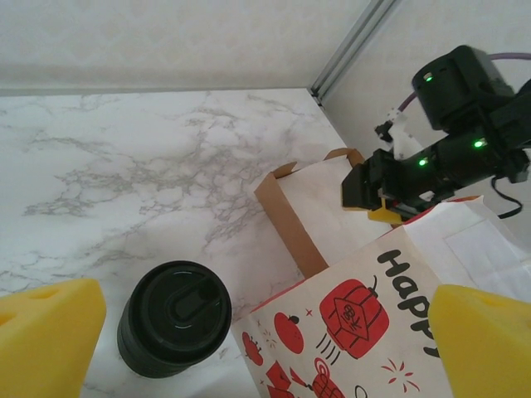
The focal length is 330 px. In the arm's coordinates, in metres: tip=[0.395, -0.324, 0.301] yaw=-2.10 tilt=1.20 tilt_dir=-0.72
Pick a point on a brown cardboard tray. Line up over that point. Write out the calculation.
Brown cardboard tray: at (282, 211)
Where the gripper would land: (133, 391)
Gap right in the image ≈ 0.142 m
Gap up in the image ≈ 0.224 m
Image right, in the arm's axes = (cos(yaw), sin(yaw)) = (cos(-2.10), sin(-2.10)) = (-0.505, -0.863)
Image up, in the arm's axes = (-sin(yaw), cos(yaw)) = (0.863, -0.505)
Move = gap right * image right + gap up * image up = 0.142 * (-0.505, -0.863) + 0.224 * (0.863, -0.505) = (0.122, -0.236) m
New position = tip + move = (0.395, -0.324) + (0.122, -0.236) = (0.517, -0.560) m
Length of the move = sqrt(0.122^2 + (-0.236)^2) = 0.266 m
Lined up to begin with (within 0.02 m)? 0.266 >= 0.02, so no
